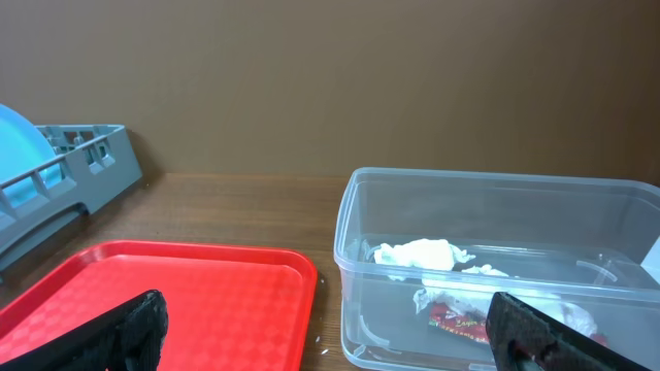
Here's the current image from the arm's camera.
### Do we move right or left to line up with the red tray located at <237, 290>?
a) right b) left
b

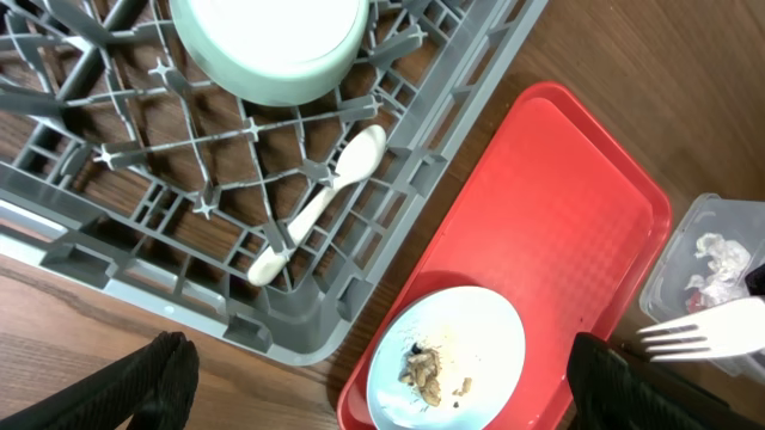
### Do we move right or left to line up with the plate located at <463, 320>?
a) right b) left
a

